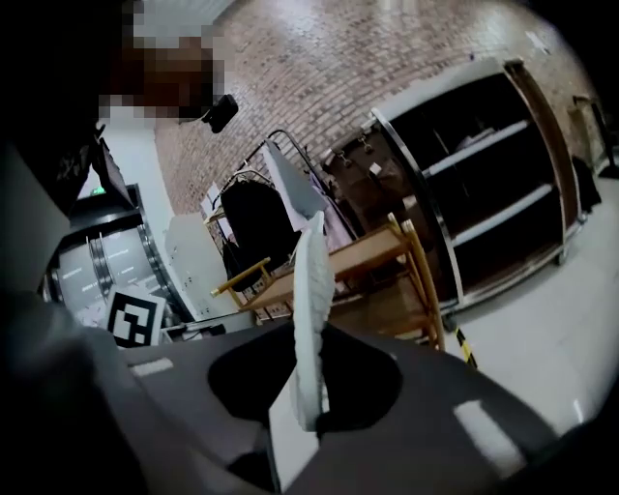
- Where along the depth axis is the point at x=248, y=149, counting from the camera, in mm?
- Looks like 1141 mm.
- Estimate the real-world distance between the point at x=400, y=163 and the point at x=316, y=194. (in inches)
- Estimated: 14.7 in.
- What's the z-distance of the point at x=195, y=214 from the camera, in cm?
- The camera is 157.9 cm from the point at x=195, y=214.
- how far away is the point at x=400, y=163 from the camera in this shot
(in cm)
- Around 47.7 cm.
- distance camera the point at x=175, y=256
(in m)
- About 1.305 m from the camera.
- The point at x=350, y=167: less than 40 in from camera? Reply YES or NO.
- YES
